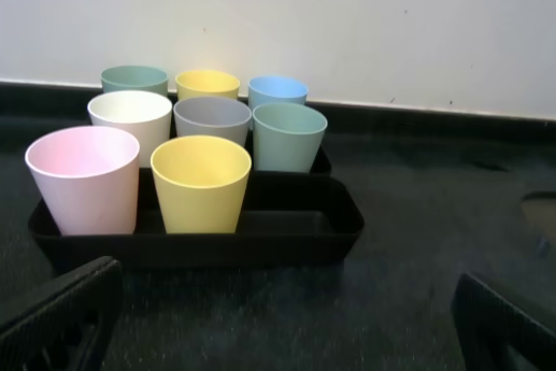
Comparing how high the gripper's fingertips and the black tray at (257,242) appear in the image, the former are lower.
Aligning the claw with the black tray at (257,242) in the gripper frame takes 2 cm to the left and 9 cm down.
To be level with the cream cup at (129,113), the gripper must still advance 27 cm.
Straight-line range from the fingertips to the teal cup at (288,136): 24 cm.
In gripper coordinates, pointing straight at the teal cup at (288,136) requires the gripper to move down.
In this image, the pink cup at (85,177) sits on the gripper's left.
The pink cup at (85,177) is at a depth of 22 cm.
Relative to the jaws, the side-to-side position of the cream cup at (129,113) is 16 cm to the left.
